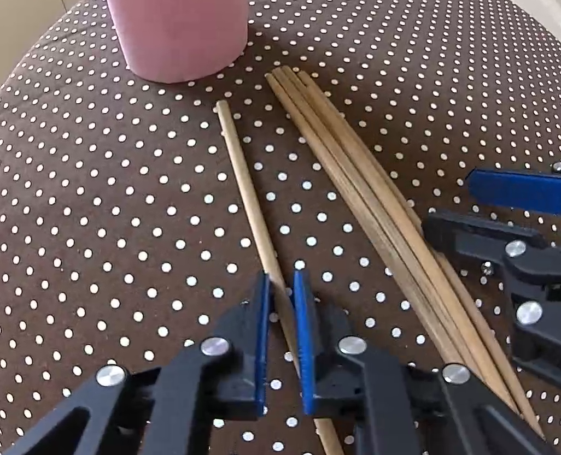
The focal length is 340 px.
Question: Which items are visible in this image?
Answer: Several thin wooden sticks, a pink rounded container, a dotted brown cloth, and black and blue gripper parts are visible.

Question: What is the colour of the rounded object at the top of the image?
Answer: Pink

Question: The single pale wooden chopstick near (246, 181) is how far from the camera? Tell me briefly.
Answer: Looks like 14.2 centimeters.

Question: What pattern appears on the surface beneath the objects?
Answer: White polka dots

